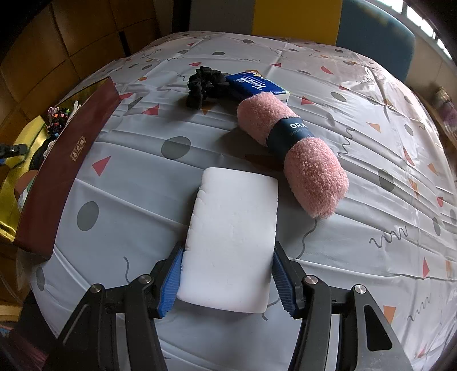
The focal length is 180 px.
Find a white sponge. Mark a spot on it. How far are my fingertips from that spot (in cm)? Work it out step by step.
Where the fingertips would meet: at (228, 247), depth ≈ 12.9 cm
White sponge: at (226, 269), depth ≈ 9.9 cm
Ahead = object depth - fingertip depth = 9.9 - 12.9 = -3.0 cm
Right of the fingertips ≈ -0.2 cm
Down from the fingertips ≈ 0.6 cm
Straight-line distance = sqrt(ahead^2 + right^2 + down^2) = sqrt((-3.0)^2 + (-0.2)^2 + 0.6^2) = 3.1 cm
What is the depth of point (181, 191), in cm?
14.4
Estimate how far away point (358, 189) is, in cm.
14.1
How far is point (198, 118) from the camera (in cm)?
18.6
